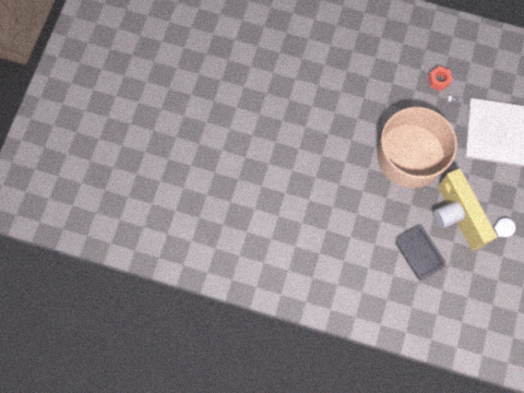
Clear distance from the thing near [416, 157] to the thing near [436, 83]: 7 centimetres
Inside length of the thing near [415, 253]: 6 centimetres
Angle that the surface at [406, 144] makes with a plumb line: 90°
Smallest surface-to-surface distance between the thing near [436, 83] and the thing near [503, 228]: 23 centimetres
